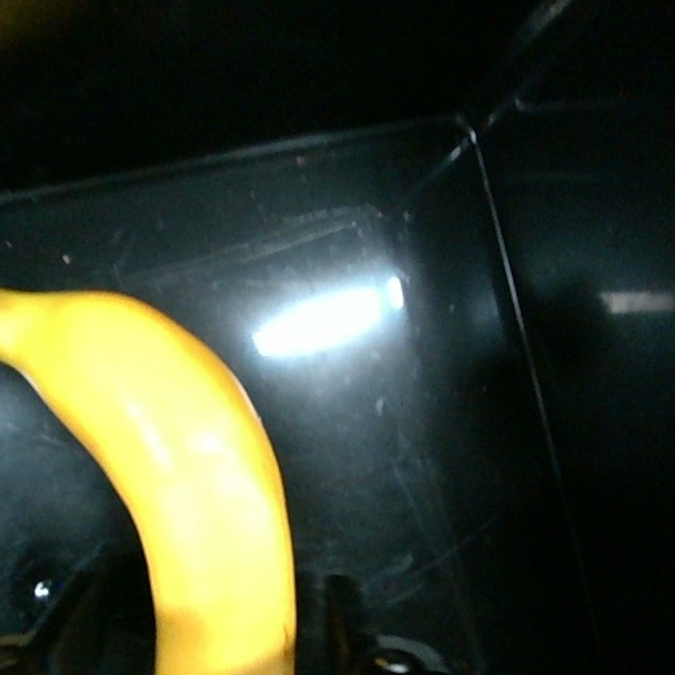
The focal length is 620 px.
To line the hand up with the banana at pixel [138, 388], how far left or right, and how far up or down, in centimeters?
left 1.5 and up 6.5
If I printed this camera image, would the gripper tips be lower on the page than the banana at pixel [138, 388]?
yes
